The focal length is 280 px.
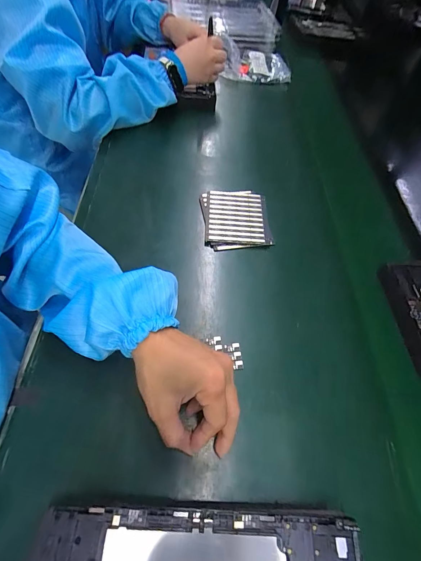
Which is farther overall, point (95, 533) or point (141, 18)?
point (141, 18)

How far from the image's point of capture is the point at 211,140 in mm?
530

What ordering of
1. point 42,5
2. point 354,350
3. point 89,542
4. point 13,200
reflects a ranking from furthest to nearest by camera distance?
point 42,5
point 354,350
point 13,200
point 89,542

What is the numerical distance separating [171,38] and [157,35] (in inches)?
1.51

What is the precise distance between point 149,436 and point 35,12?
586mm

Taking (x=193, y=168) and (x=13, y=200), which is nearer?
(x=13, y=200)

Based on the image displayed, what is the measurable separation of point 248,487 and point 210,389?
11.6 cm

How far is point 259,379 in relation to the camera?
0.312m

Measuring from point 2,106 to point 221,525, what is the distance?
0.759 metres

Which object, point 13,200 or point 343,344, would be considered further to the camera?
point 343,344

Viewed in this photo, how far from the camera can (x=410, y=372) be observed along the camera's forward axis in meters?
0.326

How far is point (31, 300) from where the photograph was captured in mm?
302

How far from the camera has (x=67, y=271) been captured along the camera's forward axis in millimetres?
269

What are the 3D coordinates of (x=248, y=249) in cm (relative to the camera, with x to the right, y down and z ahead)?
(5.3, -4.4, 39.8)

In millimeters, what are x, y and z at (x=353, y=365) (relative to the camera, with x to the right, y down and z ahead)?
(165, 99, 326)

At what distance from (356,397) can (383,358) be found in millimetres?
59

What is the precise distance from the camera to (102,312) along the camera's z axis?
0.244 m

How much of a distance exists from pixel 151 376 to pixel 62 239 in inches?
6.31

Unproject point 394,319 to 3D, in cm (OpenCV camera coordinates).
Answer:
(22.6, 4.8, 34.8)

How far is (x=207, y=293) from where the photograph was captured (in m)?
0.357

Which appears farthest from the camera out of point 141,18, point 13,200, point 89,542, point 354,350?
point 141,18

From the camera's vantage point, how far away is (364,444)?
286mm

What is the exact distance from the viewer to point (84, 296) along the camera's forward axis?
262 millimetres
